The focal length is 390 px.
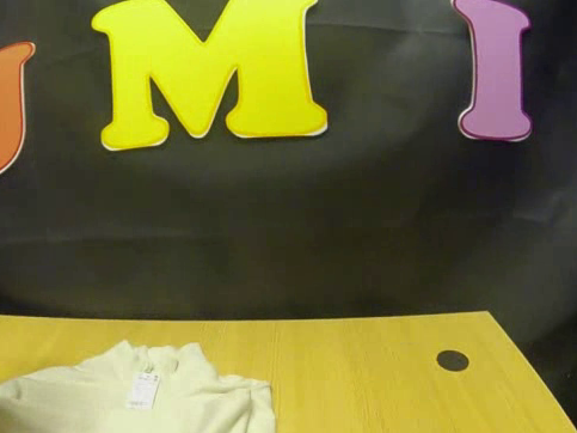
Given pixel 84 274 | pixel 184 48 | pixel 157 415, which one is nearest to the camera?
pixel 157 415

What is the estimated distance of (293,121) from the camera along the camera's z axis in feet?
1.896

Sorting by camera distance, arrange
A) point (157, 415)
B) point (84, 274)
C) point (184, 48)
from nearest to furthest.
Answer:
point (157, 415) → point (184, 48) → point (84, 274)

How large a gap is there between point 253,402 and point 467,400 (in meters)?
0.315

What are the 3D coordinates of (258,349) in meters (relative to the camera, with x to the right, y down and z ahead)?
(-0.047, 0.246, 0.588)

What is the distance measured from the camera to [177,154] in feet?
1.929

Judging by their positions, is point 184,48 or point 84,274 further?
point 84,274

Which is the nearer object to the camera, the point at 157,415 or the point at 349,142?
the point at 157,415

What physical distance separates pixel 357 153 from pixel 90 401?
0.582 metres

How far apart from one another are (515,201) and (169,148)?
610 millimetres

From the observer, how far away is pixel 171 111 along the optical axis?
0.567 metres

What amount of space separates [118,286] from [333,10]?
66.4 cm

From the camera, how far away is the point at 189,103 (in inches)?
22.20

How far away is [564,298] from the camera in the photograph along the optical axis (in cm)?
68.4

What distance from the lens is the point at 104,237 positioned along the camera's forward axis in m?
0.623

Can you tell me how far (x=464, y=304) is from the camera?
695 millimetres

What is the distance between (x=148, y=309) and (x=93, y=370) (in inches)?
7.72

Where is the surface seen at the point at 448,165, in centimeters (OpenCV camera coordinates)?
(26.8, -10.5, 60.2)

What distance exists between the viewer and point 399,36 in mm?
536

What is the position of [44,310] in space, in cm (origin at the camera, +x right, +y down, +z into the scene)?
(-50.9, 20.3, 66.0)

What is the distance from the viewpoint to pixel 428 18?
1.717 ft

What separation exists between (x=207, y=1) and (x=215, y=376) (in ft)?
2.170
